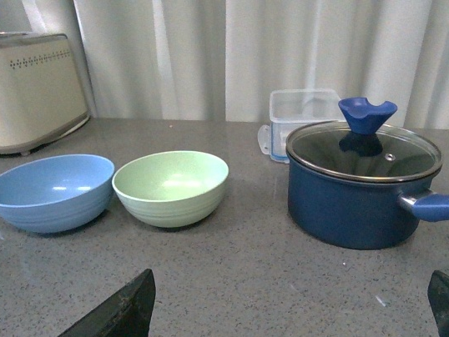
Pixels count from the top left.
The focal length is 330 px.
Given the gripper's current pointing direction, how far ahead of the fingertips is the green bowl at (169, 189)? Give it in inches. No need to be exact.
13 inches
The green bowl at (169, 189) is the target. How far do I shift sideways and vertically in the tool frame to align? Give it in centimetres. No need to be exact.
left 13 centimetres, then down 14 centimetres
